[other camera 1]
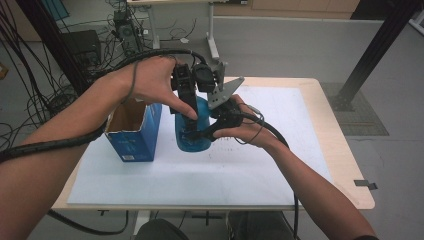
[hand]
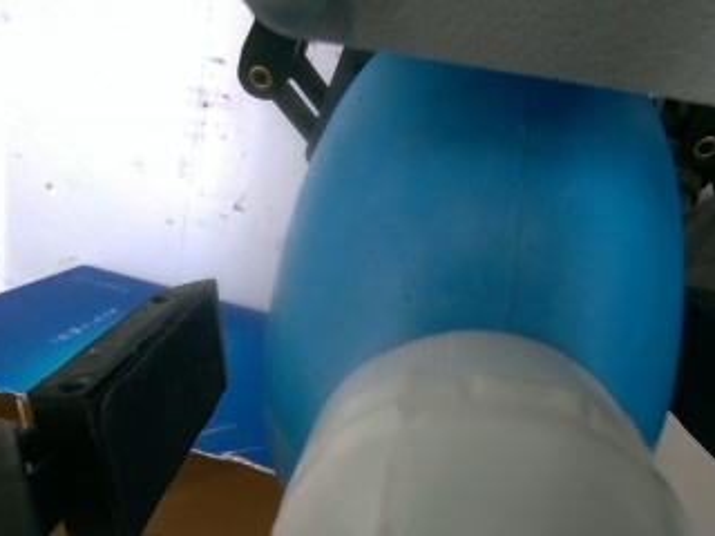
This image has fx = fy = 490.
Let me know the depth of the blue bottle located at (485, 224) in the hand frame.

Its depth is about 2.6 inches.

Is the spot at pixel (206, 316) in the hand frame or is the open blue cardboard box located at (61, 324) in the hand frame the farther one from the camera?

The open blue cardboard box located at (61, 324) in the hand frame is the more distant one.

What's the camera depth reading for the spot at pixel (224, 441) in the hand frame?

9.9 inches.

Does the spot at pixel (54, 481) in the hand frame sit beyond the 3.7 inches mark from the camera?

no

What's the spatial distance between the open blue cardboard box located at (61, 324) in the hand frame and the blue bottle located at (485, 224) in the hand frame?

My estimate is 12.7 inches.

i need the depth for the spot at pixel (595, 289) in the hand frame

I'd estimate 2.6 inches.

